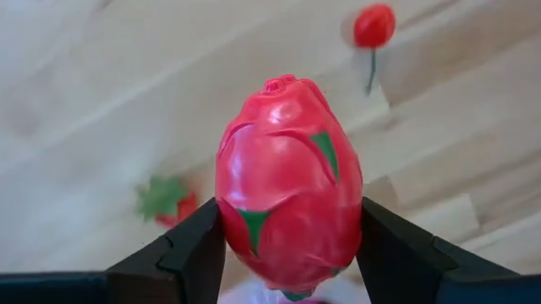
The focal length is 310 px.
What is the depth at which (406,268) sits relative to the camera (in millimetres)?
71

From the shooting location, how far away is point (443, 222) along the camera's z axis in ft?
0.760

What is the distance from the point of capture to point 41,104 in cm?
20.0

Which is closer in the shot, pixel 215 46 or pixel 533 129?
pixel 215 46

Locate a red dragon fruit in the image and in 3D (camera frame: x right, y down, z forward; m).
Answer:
(287, 184), at (0.004, 0.009, 0.082)

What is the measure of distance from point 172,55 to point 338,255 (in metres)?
0.164

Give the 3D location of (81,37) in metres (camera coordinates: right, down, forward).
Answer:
(-0.119, -0.072, 0.190)

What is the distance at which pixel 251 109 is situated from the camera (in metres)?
0.092

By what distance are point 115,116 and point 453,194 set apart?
248 millimetres

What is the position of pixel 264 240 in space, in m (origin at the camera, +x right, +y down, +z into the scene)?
(-0.002, 0.024, 0.083)

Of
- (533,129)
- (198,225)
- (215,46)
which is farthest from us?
(533,129)

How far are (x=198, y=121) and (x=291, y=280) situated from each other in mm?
143

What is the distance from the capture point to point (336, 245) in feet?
0.283

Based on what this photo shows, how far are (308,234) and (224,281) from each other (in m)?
0.182

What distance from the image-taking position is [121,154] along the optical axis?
0.210m

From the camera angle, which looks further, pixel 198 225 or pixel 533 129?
pixel 533 129

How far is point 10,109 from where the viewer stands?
19.9 centimetres

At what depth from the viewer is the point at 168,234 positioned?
0.244 ft
